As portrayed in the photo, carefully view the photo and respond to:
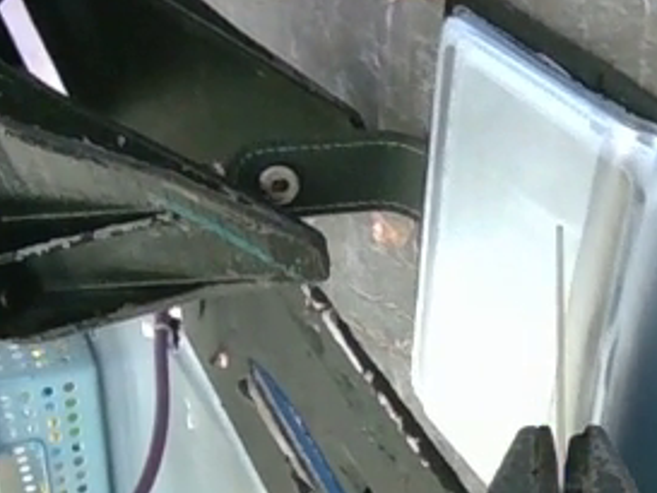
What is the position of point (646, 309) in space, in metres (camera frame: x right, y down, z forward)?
(0.051, 0.010, 0.162)

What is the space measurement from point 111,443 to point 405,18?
70.5 cm

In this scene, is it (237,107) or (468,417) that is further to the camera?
(237,107)

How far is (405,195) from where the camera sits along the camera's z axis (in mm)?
259

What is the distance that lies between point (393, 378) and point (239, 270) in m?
0.074

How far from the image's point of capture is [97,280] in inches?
10.15

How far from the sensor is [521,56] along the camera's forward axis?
0.192 m

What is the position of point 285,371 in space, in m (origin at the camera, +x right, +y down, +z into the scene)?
(-0.014, 0.047, 0.399)

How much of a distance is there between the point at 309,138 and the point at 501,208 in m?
0.080

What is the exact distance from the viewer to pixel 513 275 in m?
0.201

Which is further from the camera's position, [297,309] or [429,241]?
[297,309]

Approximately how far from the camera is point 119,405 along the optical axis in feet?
2.712

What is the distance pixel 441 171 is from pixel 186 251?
6.1 cm

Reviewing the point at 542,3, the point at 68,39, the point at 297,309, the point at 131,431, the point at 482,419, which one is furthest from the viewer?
the point at 131,431

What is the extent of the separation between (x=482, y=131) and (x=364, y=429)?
0.491ft

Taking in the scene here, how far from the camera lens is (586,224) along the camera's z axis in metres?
0.175

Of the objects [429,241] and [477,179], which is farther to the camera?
[429,241]

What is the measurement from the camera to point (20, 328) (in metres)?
0.263

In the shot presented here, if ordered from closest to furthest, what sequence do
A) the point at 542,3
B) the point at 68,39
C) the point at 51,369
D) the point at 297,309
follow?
the point at 542,3 < the point at 68,39 < the point at 297,309 < the point at 51,369

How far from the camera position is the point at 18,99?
8.88 inches

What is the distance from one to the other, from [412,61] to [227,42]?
0.047m

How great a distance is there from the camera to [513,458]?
124 millimetres

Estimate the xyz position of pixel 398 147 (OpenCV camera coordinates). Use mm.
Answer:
(18, -24, 257)
